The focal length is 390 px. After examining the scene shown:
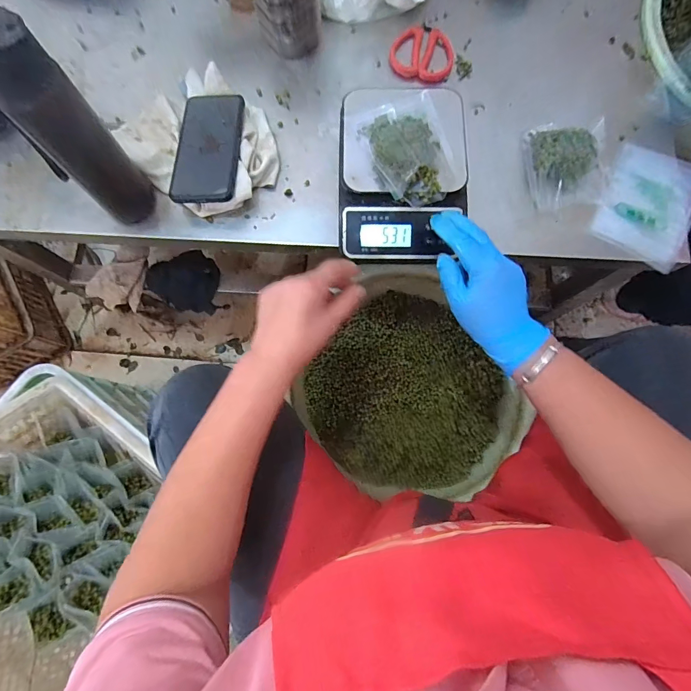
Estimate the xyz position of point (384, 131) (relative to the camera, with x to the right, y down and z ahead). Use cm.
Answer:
(4.4, -24.4, 44.9)

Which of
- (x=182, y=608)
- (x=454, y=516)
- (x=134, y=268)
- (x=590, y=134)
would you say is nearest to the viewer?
(x=182, y=608)

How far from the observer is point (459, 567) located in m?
0.240

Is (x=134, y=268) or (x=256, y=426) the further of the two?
(x=134, y=268)

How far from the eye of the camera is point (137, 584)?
0.925ft

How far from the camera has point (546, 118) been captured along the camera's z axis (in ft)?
1.714

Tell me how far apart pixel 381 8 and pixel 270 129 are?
24.7cm

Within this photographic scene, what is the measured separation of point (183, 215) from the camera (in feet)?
1.675

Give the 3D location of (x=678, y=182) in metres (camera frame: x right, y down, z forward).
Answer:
(0.427, -0.209, 0.507)

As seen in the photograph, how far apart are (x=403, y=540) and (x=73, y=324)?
0.961m

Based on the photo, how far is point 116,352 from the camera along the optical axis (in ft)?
3.021

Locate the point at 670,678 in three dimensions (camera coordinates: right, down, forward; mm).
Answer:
(133, 136, 161)

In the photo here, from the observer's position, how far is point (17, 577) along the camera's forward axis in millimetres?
533

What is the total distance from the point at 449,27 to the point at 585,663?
2.378 feet

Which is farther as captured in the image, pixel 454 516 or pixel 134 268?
pixel 134 268

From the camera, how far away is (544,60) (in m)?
0.548

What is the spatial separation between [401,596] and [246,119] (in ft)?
1.842

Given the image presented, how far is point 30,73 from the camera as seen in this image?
13.09 inches

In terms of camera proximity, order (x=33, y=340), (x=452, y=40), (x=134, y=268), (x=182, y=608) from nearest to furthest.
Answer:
1. (x=182, y=608)
2. (x=452, y=40)
3. (x=134, y=268)
4. (x=33, y=340)

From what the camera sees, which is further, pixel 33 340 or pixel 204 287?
pixel 33 340

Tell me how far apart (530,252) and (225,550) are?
47.6cm

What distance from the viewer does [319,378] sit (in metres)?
0.645

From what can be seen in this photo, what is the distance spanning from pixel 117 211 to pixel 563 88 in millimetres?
601
